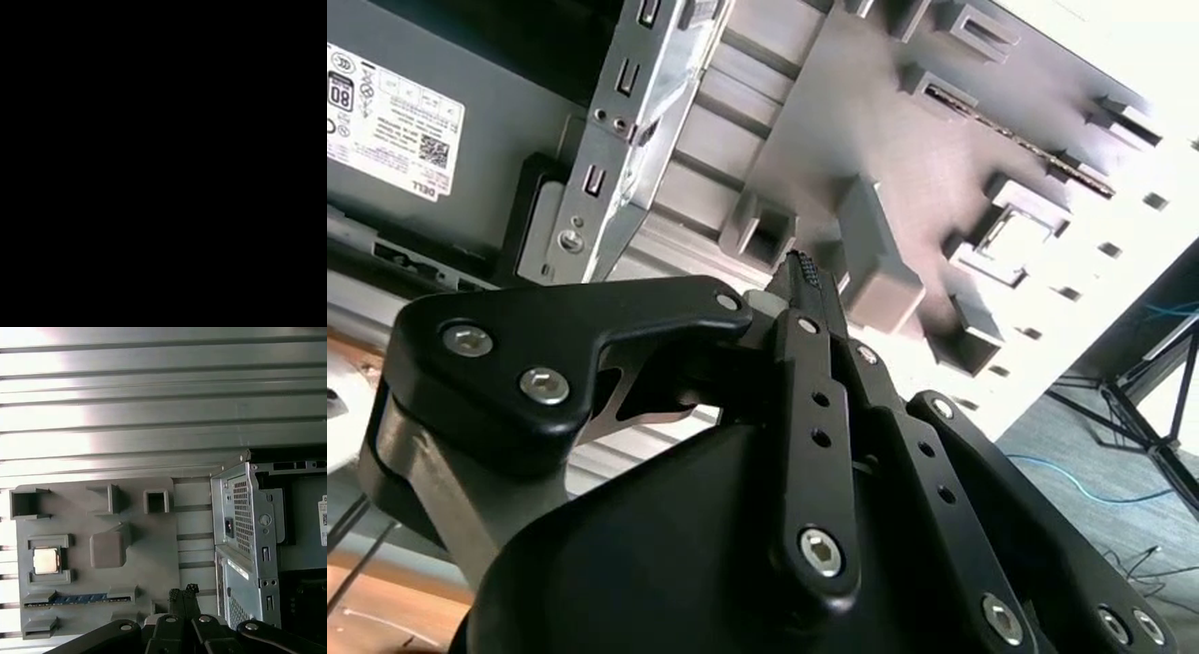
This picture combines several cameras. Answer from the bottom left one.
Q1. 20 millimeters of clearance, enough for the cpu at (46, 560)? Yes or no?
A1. no

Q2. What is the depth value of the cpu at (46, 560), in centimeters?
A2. 35.4 centimeters

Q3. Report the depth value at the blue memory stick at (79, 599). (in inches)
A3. 14.0 inches

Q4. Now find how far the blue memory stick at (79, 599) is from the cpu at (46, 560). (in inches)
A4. 2.6 inches

